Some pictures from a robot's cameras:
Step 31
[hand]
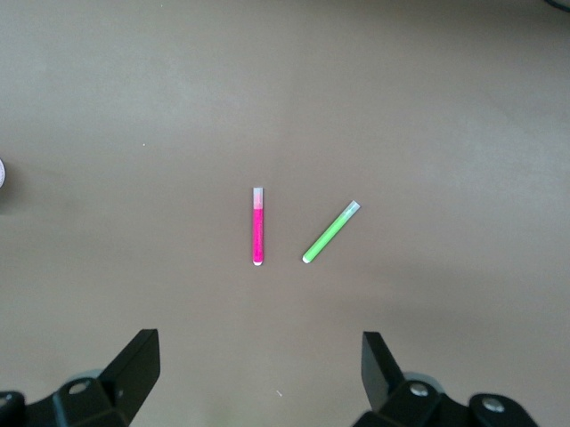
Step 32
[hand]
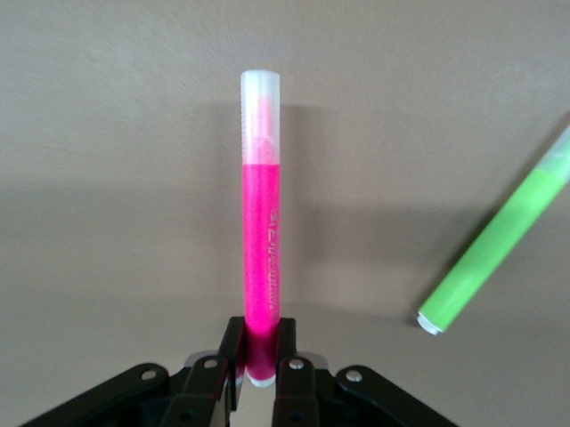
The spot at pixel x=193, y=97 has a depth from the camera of 0.17 m.
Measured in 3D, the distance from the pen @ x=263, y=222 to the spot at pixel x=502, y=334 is 0.15 m.
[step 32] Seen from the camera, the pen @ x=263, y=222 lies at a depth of 0.14 m.
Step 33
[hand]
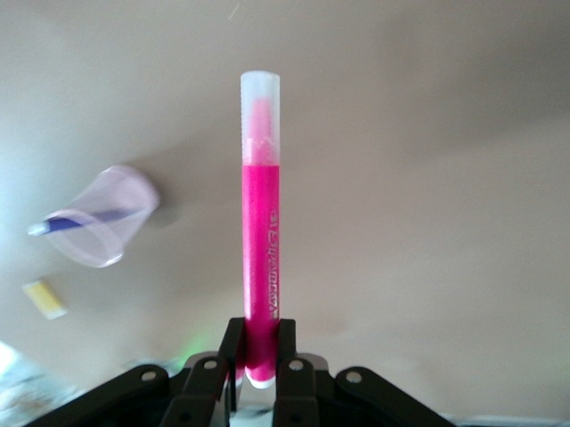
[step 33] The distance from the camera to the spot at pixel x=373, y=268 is 0.45 m.
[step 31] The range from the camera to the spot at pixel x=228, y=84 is 0.56 m.
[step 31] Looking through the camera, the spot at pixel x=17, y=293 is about 0.62 m away.
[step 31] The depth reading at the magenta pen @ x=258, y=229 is 0.58 m.
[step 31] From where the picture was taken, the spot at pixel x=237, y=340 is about 0.62 m away.
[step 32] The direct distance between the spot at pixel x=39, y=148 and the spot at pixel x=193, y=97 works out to 0.09 m.
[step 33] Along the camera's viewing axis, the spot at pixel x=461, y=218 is 0.37 m out.
